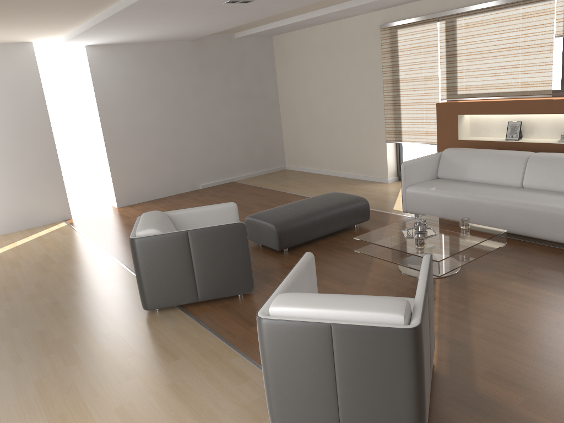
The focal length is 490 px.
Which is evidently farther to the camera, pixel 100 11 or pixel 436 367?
pixel 100 11

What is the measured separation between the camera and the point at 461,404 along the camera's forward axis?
2.51 metres

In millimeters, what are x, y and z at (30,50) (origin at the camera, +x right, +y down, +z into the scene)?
(-3534, -2252, 6851)

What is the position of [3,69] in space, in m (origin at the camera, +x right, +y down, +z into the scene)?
(-3.82, -1.95, 6.70)

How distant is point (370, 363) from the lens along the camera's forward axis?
2111 millimetres

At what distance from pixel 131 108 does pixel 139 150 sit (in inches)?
26.1

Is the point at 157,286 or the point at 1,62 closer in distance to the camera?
the point at 157,286

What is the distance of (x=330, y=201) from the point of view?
5.43m

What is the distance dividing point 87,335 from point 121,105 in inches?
192

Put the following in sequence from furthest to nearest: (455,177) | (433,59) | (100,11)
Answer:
(433,59), (455,177), (100,11)

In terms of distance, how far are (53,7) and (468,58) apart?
4.64m

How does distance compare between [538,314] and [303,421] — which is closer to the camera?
[303,421]

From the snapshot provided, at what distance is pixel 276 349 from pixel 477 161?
4.08 m

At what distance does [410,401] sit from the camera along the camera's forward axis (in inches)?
82.7

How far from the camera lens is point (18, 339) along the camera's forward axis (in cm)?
377

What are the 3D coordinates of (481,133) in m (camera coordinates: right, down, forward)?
(2.55, -1.01, 6.26)

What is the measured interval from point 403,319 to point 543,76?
443cm

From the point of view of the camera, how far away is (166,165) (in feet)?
27.2

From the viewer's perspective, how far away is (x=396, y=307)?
6.97 ft

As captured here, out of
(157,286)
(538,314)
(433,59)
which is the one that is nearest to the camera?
(538,314)

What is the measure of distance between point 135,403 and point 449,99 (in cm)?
528

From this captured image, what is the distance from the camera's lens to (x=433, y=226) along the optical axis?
4.37 m

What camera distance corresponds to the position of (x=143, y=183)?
26.5ft
